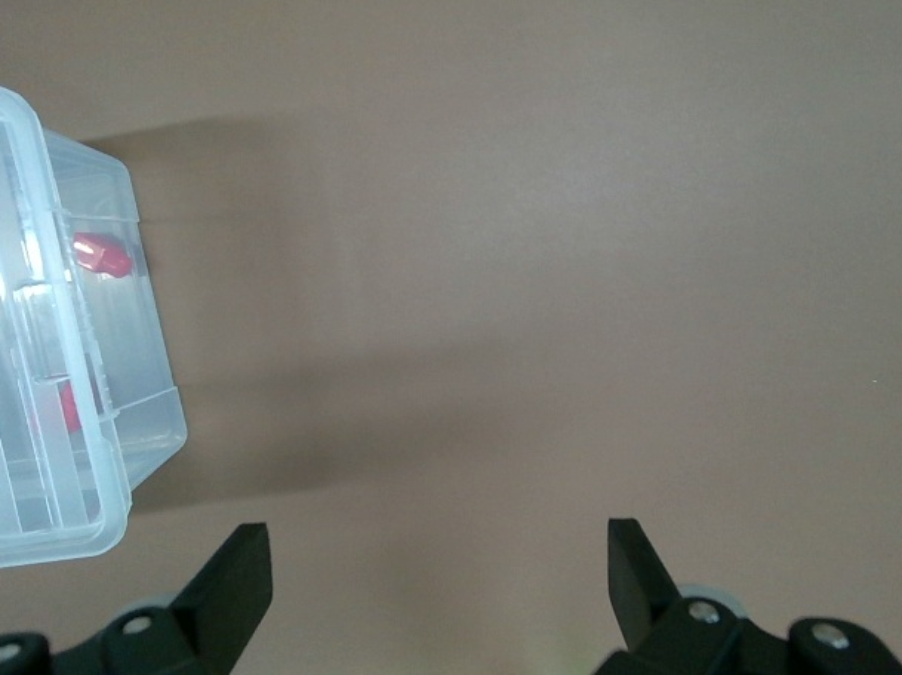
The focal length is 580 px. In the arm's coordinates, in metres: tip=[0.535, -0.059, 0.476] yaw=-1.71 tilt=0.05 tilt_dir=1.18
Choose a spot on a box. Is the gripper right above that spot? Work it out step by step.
Box: at (91, 404)
Going straight down, the gripper lands at: (486, 332)
Error right in the image ≈ -0.319 m
Error up in the image ≈ -0.036 m
Image right, in the arm's axes = (cos(yaw), sin(yaw)) = (cos(-1.71), sin(-1.71)) = (-0.139, -0.990)
Image up, in the arm's axes = (-sin(yaw), cos(yaw)) = (0.990, -0.139)
Move = error right * image right + error up * image up = -0.319 * (-0.139, -0.990) + (-0.036) * (0.990, -0.139) = (0.009, 0.321) m
Goal = tip + move = (0.535, -0.059) + (0.009, 0.321) = (0.544, 0.262) m
Distance to move = sqrt(0.009^2 + 0.321^2) = 0.321 m
Lined up (within 0.02 m)? 0.321 >= 0.02, so no
